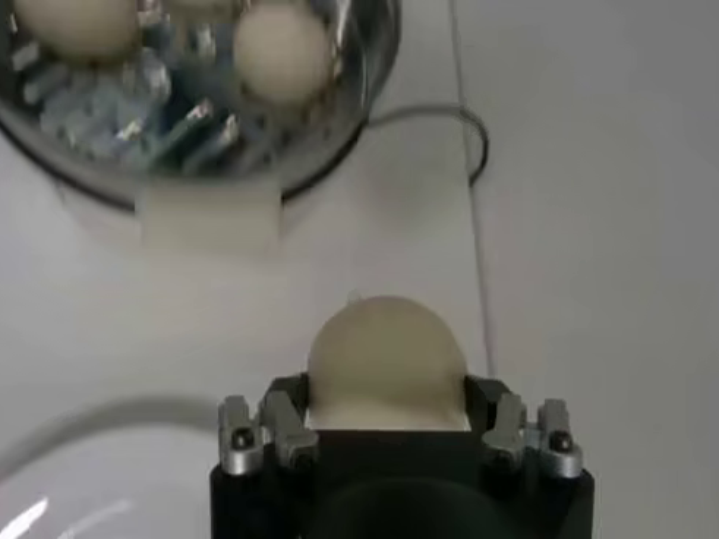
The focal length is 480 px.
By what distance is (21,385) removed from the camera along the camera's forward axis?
1.345 feet

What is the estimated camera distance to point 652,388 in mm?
593

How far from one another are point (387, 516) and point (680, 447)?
62.0 cm

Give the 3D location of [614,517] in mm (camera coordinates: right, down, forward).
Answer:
(284, 276, 527)

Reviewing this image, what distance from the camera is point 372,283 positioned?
0.52m

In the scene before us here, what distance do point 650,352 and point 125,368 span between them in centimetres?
61.2

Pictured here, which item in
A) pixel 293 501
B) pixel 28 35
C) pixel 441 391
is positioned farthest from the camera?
pixel 28 35

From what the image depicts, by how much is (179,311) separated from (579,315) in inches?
18.26

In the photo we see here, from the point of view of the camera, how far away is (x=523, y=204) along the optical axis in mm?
605

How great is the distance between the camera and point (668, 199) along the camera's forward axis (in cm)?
68.7

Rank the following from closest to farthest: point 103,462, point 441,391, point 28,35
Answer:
point 441,391 < point 28,35 < point 103,462

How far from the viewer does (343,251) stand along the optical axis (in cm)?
52.3

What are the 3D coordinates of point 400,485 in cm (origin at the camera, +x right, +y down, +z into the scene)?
(1.2, 6.1, 13.5)

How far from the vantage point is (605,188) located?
0.66m

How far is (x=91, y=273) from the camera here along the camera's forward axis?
1.475ft

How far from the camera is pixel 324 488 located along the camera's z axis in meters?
0.14

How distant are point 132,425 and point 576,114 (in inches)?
26.63

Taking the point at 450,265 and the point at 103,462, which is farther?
the point at 450,265

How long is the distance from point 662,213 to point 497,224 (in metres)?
0.28

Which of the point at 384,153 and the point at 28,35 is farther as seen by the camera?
the point at 384,153

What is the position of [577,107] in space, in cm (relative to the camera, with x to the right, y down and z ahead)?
(31.4, -23.3, 68.6)

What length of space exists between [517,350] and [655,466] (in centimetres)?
22.2

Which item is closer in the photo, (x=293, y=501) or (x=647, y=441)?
(x=293, y=501)
